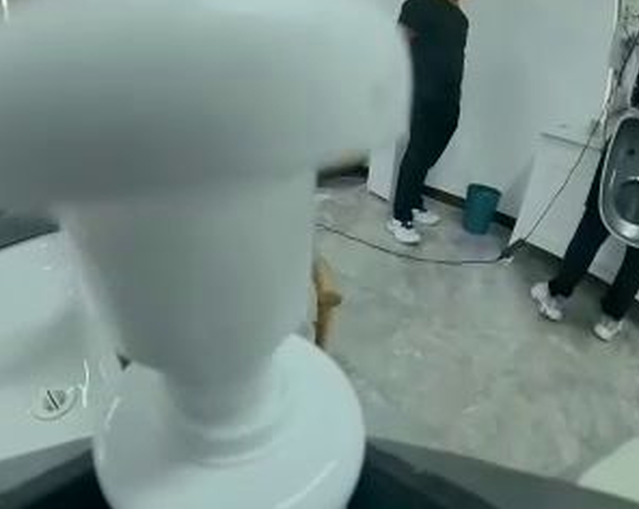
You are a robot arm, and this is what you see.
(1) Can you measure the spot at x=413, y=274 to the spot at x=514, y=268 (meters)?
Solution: Approximately 0.624 meters
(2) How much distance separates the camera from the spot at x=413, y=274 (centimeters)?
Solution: Approximately 169.1 centimeters
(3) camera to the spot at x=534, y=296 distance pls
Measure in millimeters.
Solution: Approximately 1536 millimeters
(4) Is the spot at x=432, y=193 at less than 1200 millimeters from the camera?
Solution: No
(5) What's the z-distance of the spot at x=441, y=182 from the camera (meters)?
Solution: Approximately 2.553 meters
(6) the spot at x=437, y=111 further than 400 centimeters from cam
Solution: No
